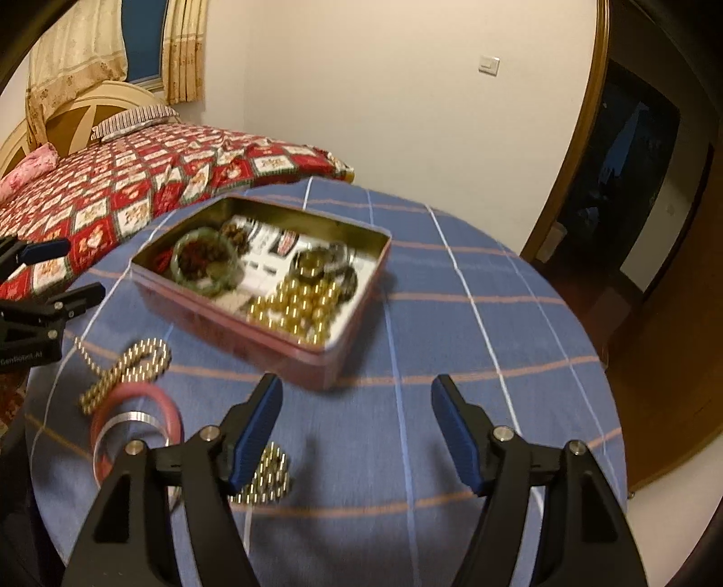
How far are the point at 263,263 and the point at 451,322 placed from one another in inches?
7.50

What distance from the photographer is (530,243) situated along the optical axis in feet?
3.579

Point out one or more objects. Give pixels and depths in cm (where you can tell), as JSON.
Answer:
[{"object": "wooden doorway", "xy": [633, 181]}, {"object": "gold bead bracelet", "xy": [267, 479]}, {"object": "silver ring", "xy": [131, 417]}, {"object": "green bangle", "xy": [204, 264]}, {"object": "round table", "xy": [497, 361], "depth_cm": 21.3}, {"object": "pink tin box", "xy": [235, 330], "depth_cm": 16.1}]

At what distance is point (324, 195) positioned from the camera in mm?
380

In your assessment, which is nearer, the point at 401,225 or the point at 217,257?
the point at 217,257

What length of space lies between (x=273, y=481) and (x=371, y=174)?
1.636 meters

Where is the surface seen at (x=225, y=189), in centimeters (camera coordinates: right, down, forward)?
(-22.5, -20.7, 41.6)

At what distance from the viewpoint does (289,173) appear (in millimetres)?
502

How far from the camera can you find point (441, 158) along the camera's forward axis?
1.176 metres

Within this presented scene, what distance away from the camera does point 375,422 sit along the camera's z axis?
169 mm

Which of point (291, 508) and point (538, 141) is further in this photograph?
point (538, 141)

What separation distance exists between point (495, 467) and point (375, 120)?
5.326ft

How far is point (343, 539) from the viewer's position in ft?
0.366

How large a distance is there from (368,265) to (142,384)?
0.229 metres

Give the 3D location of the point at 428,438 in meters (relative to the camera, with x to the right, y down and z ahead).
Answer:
(0.049, 0.086, 0.163)

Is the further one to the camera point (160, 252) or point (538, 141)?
point (538, 141)

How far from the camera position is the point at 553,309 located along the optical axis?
0.266m

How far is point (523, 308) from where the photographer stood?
0.865ft
